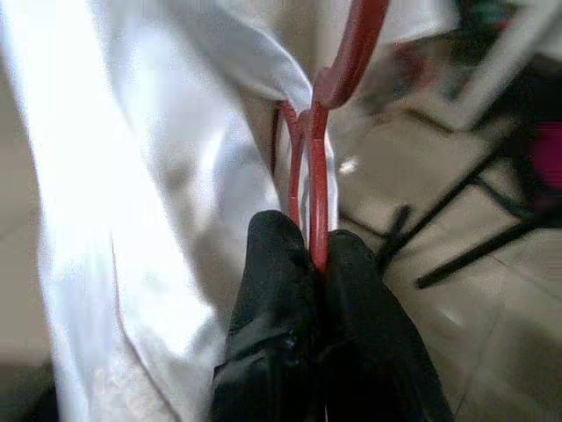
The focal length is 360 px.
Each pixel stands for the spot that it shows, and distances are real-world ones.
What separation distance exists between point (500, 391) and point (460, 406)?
0.352 feet

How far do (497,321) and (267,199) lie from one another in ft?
3.169

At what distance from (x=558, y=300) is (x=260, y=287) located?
1128 millimetres

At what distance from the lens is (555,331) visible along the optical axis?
87.3 centimetres

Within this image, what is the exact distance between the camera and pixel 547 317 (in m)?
0.886

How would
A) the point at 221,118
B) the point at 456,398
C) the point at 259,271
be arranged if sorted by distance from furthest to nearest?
the point at 456,398 → the point at 221,118 → the point at 259,271

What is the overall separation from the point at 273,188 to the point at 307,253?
0.056 m

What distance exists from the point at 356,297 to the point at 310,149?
34 mm

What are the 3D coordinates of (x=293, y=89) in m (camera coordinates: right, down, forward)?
(0.005, -0.042, 0.126)

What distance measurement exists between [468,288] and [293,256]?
977 mm

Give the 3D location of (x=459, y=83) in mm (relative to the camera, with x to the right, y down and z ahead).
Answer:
(516, -355, 1016)

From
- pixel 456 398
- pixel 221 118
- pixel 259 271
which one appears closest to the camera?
pixel 259 271

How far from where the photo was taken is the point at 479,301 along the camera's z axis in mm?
891

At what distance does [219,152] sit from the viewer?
13.1cm

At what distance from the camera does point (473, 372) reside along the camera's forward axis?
824 mm

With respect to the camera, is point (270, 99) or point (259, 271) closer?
point (259, 271)

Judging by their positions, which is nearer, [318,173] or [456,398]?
[318,173]

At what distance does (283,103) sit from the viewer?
0.424ft

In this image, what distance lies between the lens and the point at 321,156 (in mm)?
79

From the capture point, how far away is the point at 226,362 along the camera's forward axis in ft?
0.185

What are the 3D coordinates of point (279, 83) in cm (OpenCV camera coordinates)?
(0.0, -4.4, 12.6)

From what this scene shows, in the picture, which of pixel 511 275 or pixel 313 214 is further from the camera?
pixel 511 275

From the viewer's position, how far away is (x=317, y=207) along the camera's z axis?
0.247 ft
